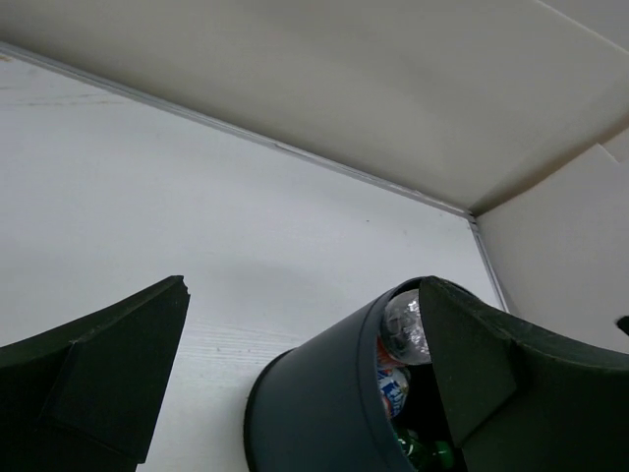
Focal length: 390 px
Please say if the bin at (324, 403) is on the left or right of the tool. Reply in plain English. I'd say right.
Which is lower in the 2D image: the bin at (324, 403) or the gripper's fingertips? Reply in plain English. In the 2D image, the bin at (324, 403) appears lower than the gripper's fingertips.
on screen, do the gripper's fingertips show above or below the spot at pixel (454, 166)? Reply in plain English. In the camera image, the gripper's fingertips are below the spot at pixel (454, 166).
